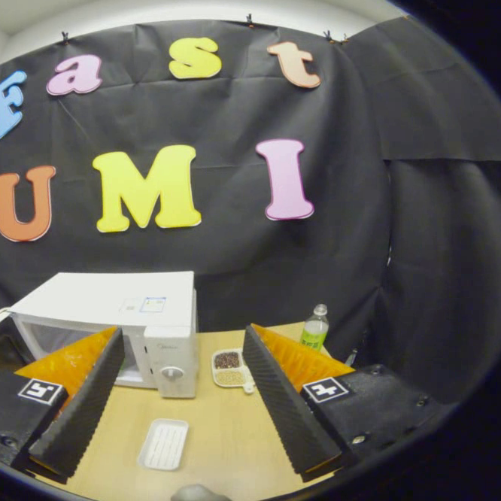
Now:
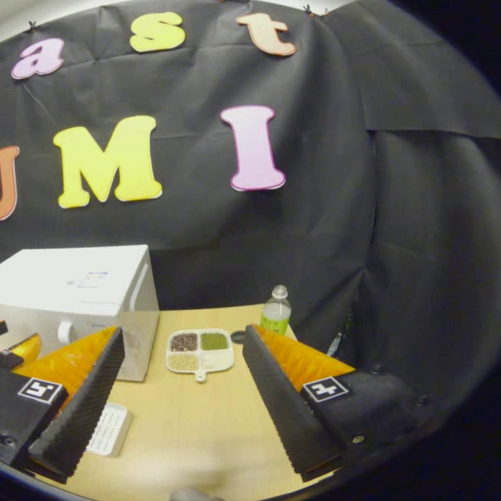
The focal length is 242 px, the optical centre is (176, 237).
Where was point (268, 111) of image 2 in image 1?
[299, 145]
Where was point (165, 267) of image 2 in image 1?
[203, 291]
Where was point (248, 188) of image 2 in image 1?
[281, 217]
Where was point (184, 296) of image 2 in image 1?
[221, 317]
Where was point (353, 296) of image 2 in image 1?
[369, 313]
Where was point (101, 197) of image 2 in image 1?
[142, 223]
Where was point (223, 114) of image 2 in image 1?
[258, 147]
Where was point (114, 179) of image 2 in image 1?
[155, 206]
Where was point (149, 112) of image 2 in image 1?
[189, 141]
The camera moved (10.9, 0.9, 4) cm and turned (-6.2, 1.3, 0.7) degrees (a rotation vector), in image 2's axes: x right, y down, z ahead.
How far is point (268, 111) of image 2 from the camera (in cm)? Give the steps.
Match in image 1: (299, 145)
Lens distortion: too large to triangulate
Depth by eye ≈ 61.6 cm
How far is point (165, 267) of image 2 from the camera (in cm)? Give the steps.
Match in image 1: (203, 291)
Lens distortion: too large to triangulate
Depth by eye ≈ 80.8 cm
